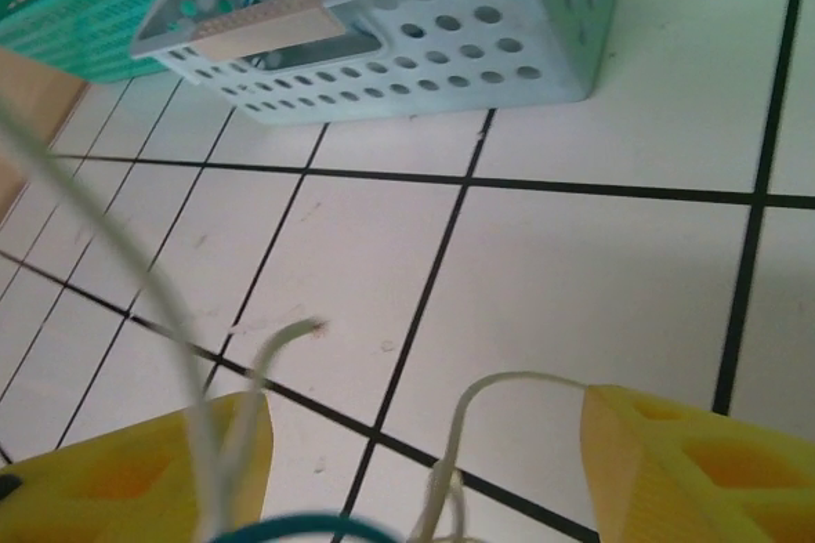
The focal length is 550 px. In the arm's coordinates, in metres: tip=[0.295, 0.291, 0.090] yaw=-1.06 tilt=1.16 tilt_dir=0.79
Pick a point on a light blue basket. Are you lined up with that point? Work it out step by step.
Light blue basket: pixel (522, 31)
Where the gripper would land if lowered straight down: (578, 482)
Offset right in the image ≈ 0.024 m, ignoring height (the point only appears left of the landing spot because of the viewpoint)
Offset up in the image ≈ 0.118 m
Image right, in the arm's axes = (cos(yaw), sin(yaw)) = (cos(-1.06), sin(-1.06)) = (0.489, -0.872)
Image up, in the arm's axes = (-sin(yaw), cos(yaw)) = (0.872, 0.489)
Move = offset right × image right + offset up × image up = 0.024 × (0.489, -0.872) + 0.118 × (0.872, 0.489) = (0.115, 0.037) m
Target = tip + move = (0.295, 0.291) + (0.115, 0.037) = (0.410, 0.328) m
Distance to move = √(0.115² + 0.037²) = 0.121 m
Lined up (within 0.02 m)? 0.121 ≥ 0.02, so no
